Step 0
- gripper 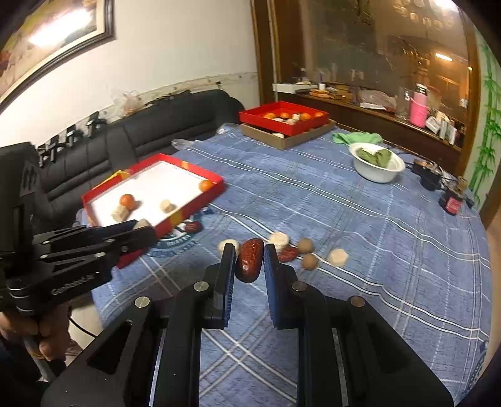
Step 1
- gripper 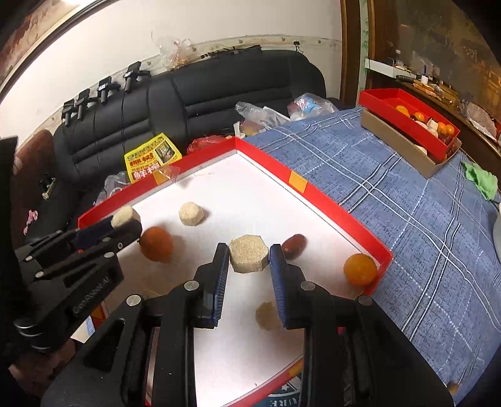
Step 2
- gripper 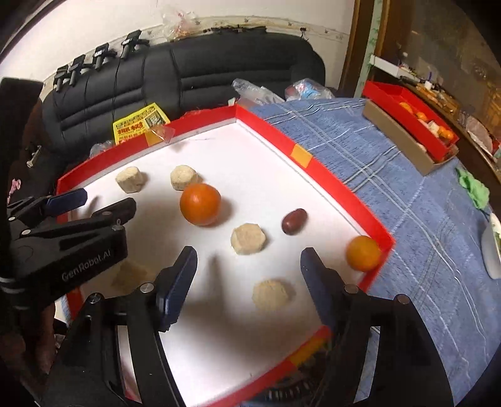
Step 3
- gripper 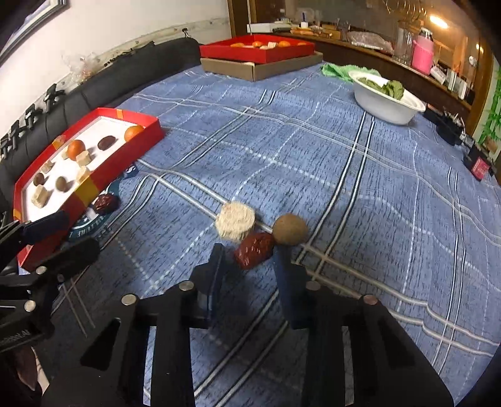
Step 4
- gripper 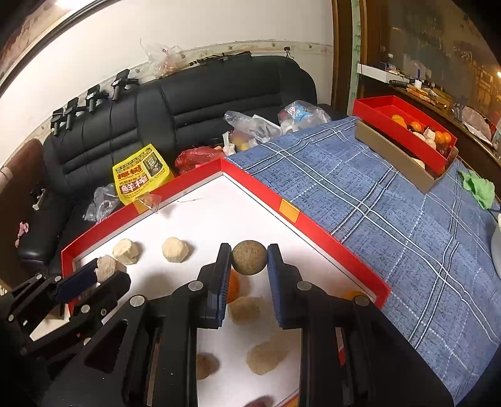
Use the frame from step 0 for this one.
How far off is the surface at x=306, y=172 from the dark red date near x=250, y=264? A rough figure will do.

Approximately 0.36 metres

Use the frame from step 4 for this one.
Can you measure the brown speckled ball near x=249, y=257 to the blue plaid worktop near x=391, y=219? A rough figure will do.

Approximately 0.22 metres

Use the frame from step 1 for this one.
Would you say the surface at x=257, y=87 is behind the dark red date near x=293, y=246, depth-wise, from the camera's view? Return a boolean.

True

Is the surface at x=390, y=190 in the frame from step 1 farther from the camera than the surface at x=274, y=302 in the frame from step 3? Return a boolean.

True

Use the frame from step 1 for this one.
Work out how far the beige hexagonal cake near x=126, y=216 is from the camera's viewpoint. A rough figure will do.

Approximately 0.15 metres

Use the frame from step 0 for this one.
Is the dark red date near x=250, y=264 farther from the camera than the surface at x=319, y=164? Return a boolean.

False

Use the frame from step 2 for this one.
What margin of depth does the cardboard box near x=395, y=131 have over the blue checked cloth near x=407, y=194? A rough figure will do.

Approximately 0.07 metres

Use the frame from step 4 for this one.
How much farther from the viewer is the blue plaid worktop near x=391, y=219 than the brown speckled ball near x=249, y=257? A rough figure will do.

Approximately 0.10 metres

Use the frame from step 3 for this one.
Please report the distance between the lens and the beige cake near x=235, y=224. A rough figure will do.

Approximately 0.13 metres

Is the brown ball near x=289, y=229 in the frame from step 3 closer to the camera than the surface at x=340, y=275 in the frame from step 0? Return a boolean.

True

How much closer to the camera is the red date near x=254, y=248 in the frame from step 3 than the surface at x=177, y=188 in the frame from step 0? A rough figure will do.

0.29 metres

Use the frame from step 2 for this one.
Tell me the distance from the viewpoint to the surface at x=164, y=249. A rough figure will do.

Approximately 0.15 metres

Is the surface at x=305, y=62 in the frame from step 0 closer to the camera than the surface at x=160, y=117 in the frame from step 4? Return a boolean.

False

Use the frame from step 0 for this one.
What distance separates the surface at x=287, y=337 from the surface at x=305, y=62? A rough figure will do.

Approximately 1.58 metres

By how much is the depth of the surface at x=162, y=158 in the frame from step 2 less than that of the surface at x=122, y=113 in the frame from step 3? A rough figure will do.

0.05 metres

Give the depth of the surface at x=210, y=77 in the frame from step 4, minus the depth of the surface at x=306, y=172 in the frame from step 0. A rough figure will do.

0.44 metres

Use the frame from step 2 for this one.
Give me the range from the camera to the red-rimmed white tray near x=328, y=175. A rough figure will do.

Approximately 0.18 metres

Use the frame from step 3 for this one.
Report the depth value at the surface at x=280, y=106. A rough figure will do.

Approximately 0.26 metres

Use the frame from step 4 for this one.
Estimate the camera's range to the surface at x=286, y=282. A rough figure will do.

Approximately 0.08 metres

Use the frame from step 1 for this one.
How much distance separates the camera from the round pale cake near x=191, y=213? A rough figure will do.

Approximately 0.20 metres

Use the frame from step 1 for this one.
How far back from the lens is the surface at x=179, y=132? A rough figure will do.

Approximately 0.94 metres

